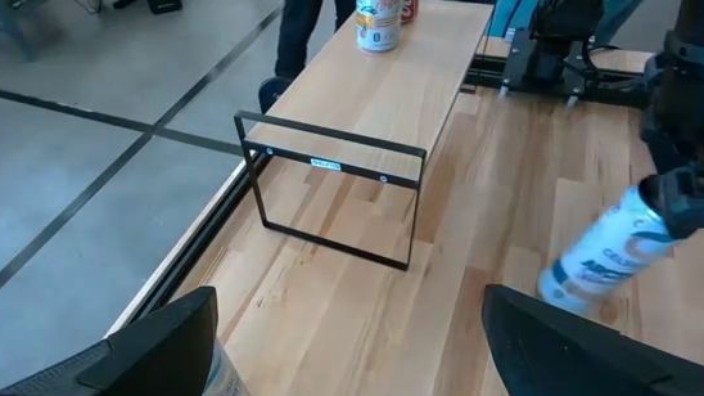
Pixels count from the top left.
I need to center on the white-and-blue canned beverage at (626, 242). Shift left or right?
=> Hmm, right.
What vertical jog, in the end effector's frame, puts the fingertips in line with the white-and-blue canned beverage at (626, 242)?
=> Shift 0.067 m down.
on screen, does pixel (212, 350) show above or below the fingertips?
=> In the picture, pixel (212, 350) is below the fingertips.
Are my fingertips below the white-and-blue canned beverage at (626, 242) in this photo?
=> Yes.
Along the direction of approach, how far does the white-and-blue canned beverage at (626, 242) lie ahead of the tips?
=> Roughly 0.225 m.
